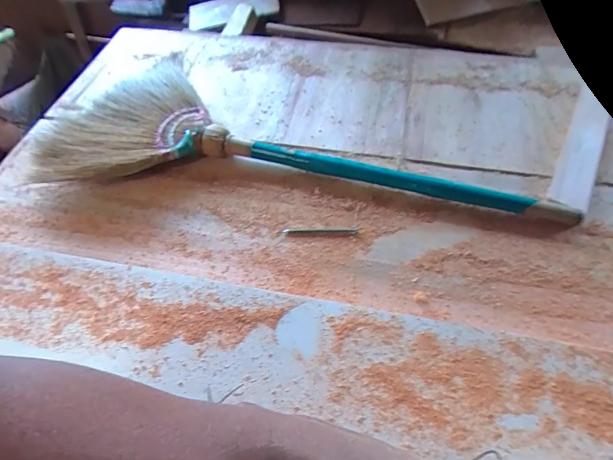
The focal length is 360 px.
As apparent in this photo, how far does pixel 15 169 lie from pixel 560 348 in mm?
773

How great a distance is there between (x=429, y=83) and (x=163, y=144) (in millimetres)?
471

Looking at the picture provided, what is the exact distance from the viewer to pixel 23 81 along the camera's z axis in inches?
59.07

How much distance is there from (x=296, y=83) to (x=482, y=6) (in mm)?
574

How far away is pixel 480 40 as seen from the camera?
2.870 feet

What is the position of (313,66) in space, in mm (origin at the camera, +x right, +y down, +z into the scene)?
(14, -312, 687)

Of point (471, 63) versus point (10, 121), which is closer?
point (471, 63)

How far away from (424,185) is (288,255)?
0.22 metres

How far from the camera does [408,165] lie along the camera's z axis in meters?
0.54

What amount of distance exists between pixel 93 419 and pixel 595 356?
1.476ft

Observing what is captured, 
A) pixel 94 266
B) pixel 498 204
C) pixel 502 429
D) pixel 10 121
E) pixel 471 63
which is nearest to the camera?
pixel 502 429

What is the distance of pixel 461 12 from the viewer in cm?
87.7

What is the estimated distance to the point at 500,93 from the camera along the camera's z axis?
623mm

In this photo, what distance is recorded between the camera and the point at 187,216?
50.8 cm

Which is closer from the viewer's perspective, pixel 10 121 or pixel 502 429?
pixel 502 429

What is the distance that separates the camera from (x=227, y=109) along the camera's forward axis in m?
0.64

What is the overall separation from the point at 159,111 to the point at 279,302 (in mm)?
371

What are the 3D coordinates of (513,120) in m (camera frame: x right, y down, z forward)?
(0.340, -0.180, 0.589)

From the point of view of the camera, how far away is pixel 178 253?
47.8cm

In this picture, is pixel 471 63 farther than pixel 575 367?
Yes

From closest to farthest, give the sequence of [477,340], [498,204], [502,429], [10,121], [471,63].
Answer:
[502,429] < [477,340] < [498,204] < [471,63] < [10,121]

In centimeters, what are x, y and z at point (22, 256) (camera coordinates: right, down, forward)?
(-36.1, 3.4, 45.6)

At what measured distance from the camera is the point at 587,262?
1.476 feet
